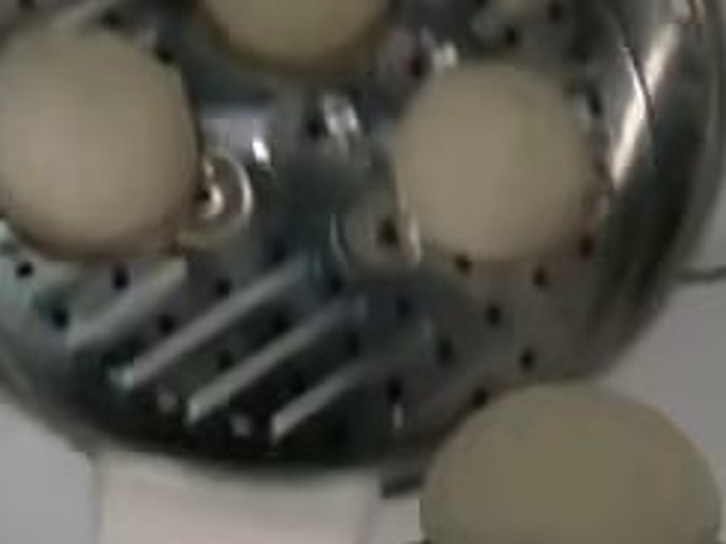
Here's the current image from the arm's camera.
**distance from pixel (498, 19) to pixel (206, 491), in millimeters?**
~220 mm

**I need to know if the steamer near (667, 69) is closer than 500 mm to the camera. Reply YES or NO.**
YES

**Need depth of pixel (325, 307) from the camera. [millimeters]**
Close to 389 mm.

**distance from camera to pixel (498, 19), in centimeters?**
I'd say 40.6 cm.

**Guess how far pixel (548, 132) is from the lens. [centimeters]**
Roughly 35.9 cm.

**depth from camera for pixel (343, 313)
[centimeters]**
Depth: 38.8 cm.

